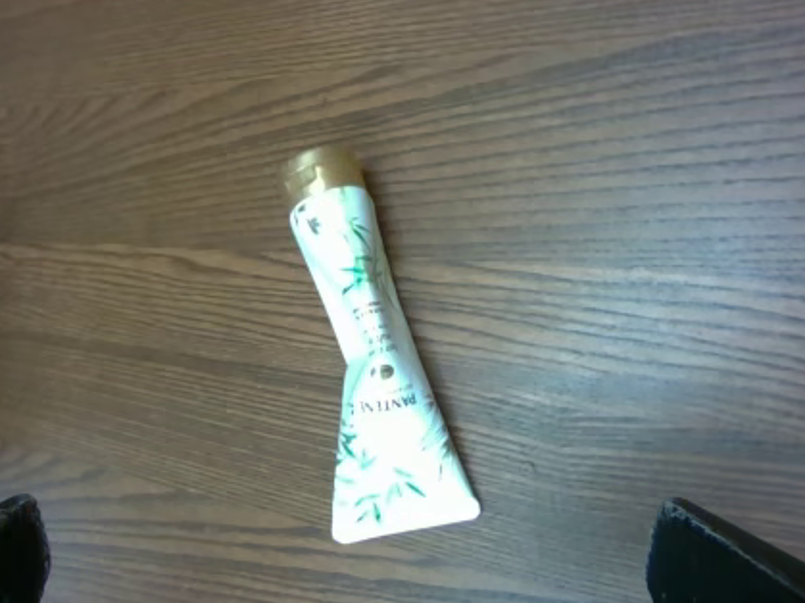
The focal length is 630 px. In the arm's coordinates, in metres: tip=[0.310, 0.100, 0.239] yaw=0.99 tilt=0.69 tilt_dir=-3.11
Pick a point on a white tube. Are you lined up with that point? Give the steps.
White tube: pixel (402, 490)
Going straight down, the gripper lands at: (552, 424)
Error right in the image ≈ -0.070 m
Error up in the image ≈ -0.035 m
Image right, in the arm's axes = (cos(yaw), sin(yaw)) = (cos(0.99), sin(0.99)) = (0.549, 0.836)
Image up, in the arm's axes = (-sin(yaw), cos(yaw)) = (-0.836, 0.549)
Move = error right × image right + error up × image up = -0.070 × (0.549, 0.836) + (-0.035) × (-0.836, 0.549) = (-0.009, -0.078) m
Goal = tip + move = (0.310, 0.100) + (-0.009, -0.078) = (0.301, 0.022) m
Length of the move = √((-0.009)² + (-0.078)²) = 0.079 m
Lined up (within 0.02 m)? 0.079 ≥ 0.02, so no
